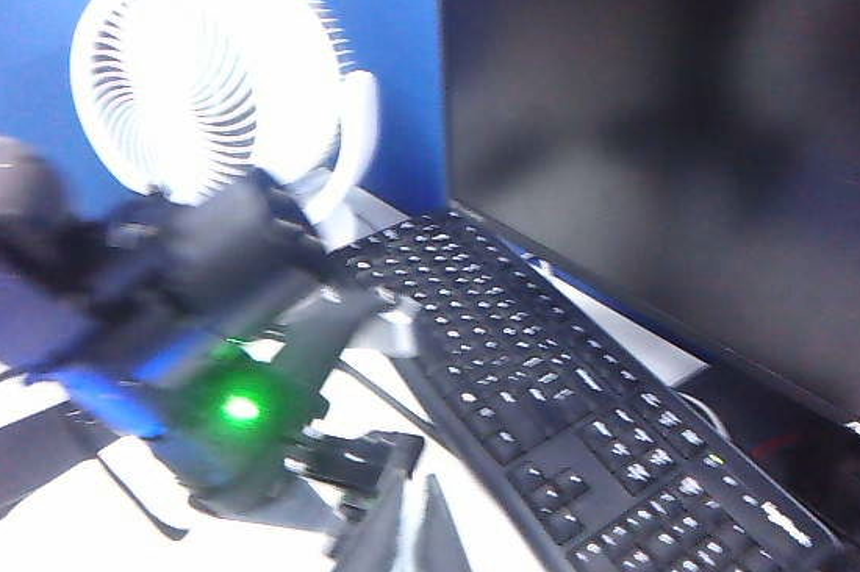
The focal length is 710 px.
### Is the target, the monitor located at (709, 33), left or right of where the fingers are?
Right.

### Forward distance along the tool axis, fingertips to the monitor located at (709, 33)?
Around 0.261 metres.

